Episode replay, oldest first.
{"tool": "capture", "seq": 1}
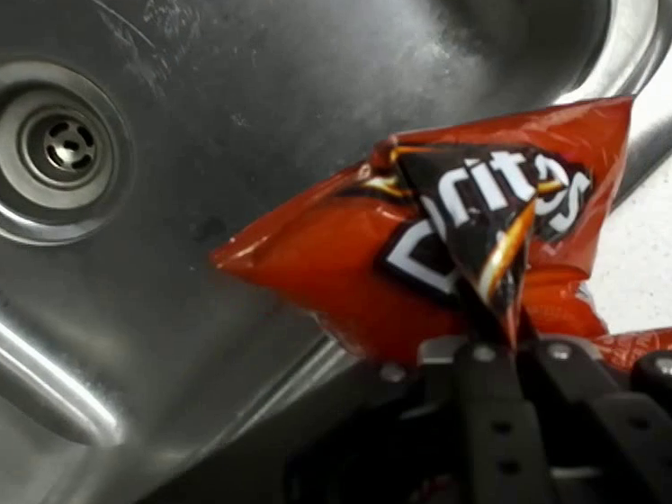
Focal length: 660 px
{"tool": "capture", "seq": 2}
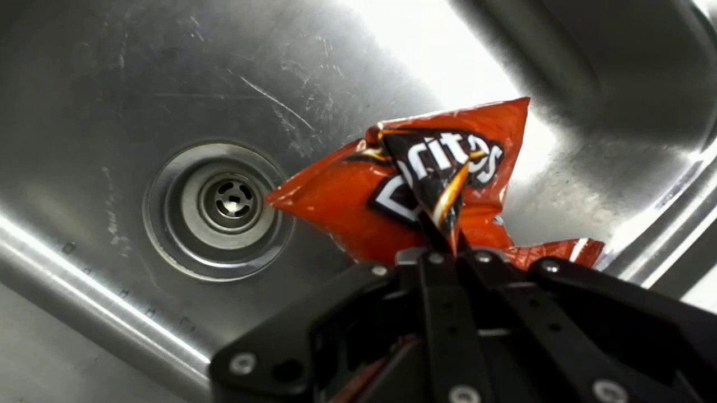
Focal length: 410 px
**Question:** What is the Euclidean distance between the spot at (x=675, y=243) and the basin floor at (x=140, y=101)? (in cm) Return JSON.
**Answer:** {"estimate_cm": 36.4}

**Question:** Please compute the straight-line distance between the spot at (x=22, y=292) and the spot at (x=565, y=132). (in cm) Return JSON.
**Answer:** {"estimate_cm": 42.5}

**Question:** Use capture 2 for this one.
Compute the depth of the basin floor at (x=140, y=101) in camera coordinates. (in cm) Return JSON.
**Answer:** {"estimate_cm": 30.4}

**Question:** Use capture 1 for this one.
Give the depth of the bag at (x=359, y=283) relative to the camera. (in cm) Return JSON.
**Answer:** {"estimate_cm": 15.6}

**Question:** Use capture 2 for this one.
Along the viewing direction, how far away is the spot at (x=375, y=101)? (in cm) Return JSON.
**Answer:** {"estimate_cm": 32.3}

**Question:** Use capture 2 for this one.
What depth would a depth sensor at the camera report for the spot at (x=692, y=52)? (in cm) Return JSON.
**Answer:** {"estimate_cm": 22.9}

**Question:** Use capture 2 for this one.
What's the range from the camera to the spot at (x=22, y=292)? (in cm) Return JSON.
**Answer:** {"estimate_cm": 29.2}

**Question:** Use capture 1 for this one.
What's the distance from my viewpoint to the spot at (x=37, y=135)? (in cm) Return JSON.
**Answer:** {"estimate_cm": 44.3}

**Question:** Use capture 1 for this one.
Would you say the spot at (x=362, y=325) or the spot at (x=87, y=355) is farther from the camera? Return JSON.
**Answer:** {"estimate": "spot at (x=87, y=355)"}

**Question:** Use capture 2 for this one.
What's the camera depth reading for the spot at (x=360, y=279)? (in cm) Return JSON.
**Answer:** {"estimate_cm": 11.5}

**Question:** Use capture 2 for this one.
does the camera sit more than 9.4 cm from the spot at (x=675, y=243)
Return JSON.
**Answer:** {"estimate": true}

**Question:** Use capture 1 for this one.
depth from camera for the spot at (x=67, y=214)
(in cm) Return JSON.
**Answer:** {"estimate_cm": 44.4}

